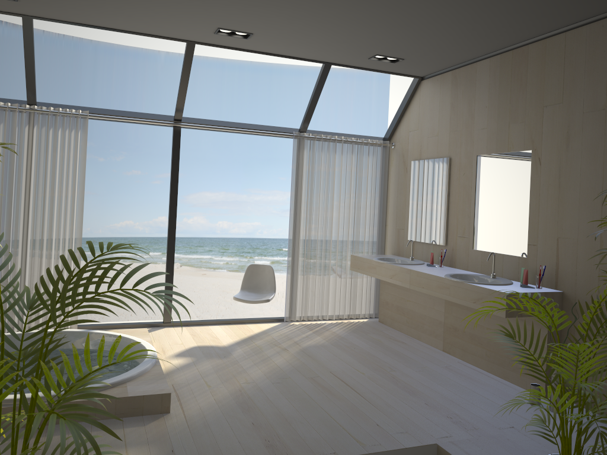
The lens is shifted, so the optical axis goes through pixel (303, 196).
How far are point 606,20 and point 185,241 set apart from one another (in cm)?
1337

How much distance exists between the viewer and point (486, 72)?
476 cm

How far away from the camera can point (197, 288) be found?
15604 millimetres

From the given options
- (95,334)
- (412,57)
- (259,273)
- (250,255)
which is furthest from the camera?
(250,255)

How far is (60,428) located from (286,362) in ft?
10.2

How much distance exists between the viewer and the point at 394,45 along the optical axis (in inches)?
181

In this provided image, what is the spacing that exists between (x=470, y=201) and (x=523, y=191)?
64 cm

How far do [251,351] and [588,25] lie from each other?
12.2 ft

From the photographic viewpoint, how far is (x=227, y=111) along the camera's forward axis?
1580 cm

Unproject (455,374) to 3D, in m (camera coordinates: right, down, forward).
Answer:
(1.24, 1.45, 4.27)

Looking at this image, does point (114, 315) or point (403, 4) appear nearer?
point (403, 4)

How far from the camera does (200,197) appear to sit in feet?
51.3

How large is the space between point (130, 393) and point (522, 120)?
141 inches

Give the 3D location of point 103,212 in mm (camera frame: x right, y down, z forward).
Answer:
(-5605, 475, 14702)

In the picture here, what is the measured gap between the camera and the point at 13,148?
4744 mm

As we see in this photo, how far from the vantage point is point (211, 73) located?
1570 centimetres

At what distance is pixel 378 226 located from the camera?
6.10 m

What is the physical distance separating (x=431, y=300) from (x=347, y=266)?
114 cm

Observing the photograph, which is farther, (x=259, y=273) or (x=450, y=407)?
(x=259, y=273)

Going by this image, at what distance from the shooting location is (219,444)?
113 inches

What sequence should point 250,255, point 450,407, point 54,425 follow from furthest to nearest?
point 250,255 > point 450,407 > point 54,425

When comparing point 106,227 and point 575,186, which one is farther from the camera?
point 106,227

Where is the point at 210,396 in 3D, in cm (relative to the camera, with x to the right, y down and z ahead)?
(-63, 135, 355)
